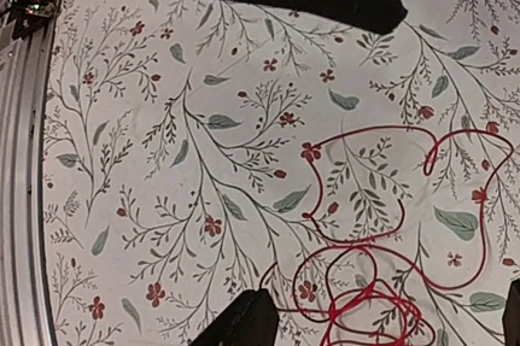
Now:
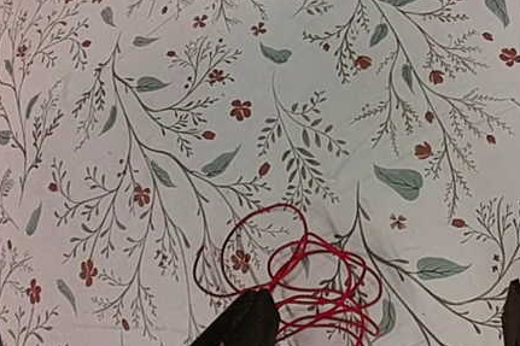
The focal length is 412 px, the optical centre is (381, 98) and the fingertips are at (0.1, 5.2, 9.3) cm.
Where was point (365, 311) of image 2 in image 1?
[421, 339]
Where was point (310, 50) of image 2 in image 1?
[377, 98]
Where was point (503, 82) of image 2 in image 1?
out of view
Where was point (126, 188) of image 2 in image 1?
[197, 218]
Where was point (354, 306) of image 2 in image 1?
[411, 334]
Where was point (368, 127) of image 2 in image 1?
[430, 172]
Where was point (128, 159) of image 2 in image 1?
[199, 192]
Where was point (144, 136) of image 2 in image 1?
[215, 171]
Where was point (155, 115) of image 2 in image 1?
[226, 151]
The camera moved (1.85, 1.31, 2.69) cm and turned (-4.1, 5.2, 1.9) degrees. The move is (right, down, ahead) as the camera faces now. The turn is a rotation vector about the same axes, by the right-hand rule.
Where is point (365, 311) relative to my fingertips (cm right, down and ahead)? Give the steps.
Match in image 1: (421, 339)
Lens distortion: too large to triangulate
Depth by eye: about 22.2 cm
Right of the camera: about -1.0 cm
Down from the camera: about 12.7 cm
From the fingertips = (right, down, depth) - fingertips = (-1.0, 12.7, 22.2) - (0.1, 5.2, 9.3) = (-1.1, 7.5, 12.9) cm
Would the fingertips close on that exact spot? no
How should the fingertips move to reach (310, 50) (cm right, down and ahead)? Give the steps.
Match in image 1: (377, 98)
Lens distortion: small
Without the rotation = (377, 98) rotated by (4.1, -5.2, -1.9) degrees = (339, 69)
Parallax in x = 339 - 310 = 29 px
Pixels from centre = 339 - 381 = -42 px
Depth = (focal length * move right - pixels from centre * move ahead) / parallax = (412 * 1.85 - (-42) * 2.69) / 29 = (762.2 - (-112.98)) / 29 = 875.18 / 29 = 30.2 cm
Right of the camera = (x - centre x) * depth / focal length = (310 - 381) * 30.2 / 412 = -5.2 cm
Down from the camera = (y - centre y) * depth / focal length = (50 - 98) * 30.2 / 412 = -3.5 cm
From the fingertips = (right, down, depth) - fingertips = (-5.2, -3.5, 30.2) - (0.1, 5.2, 9.3) = (-5.3, -8.7, 20.9) cm
Would the fingertips close on that exact spot? no
